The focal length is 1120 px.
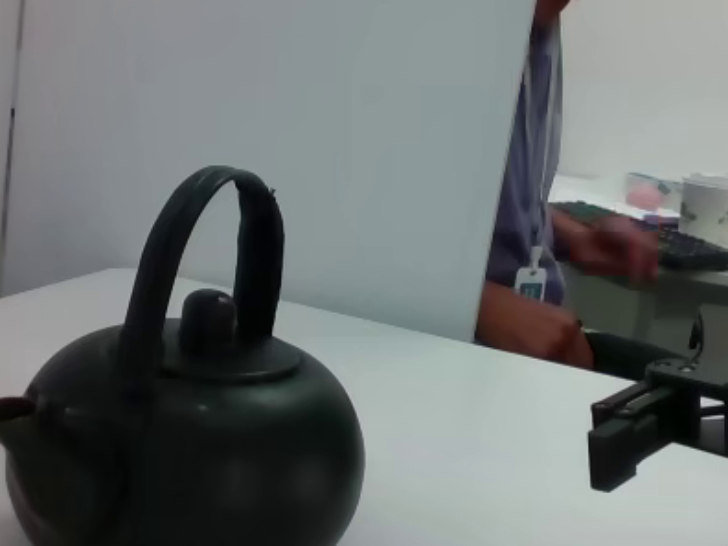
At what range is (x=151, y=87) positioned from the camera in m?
0.870

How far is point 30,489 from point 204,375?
6.9cm

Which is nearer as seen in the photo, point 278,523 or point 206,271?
point 278,523

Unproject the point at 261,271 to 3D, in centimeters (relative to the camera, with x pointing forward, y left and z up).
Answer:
(44.5, 4.1, 0.1)

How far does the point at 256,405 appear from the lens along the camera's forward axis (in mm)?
387

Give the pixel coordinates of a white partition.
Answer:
[282,70]

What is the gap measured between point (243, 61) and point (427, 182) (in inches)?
6.55

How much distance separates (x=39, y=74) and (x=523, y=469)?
51.3 cm

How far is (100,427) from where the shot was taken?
36.2 centimetres

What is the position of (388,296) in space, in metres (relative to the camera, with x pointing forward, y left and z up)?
(0.874, -0.019, -0.019)

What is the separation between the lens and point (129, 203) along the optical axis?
2.941ft

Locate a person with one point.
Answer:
(535, 135)

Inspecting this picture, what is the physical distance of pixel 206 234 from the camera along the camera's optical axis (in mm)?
897

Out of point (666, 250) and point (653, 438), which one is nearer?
point (653, 438)

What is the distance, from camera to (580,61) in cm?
236.0

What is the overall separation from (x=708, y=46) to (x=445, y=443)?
6.169 ft

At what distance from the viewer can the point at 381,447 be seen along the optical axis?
0.592 metres

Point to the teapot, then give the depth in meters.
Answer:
[182, 464], 0.368 meters

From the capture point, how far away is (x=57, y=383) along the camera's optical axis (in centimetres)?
39.1

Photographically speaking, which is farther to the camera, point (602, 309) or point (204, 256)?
point (602, 309)
